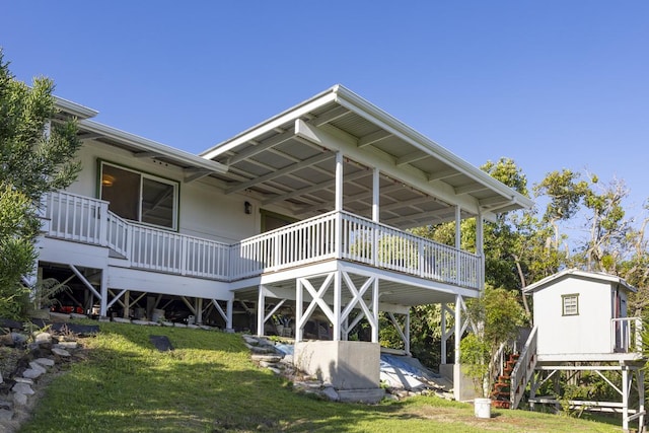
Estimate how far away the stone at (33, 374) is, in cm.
831.2
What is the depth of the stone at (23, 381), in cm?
800.8
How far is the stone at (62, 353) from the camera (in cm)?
937.1
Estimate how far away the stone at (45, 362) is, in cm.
890.6
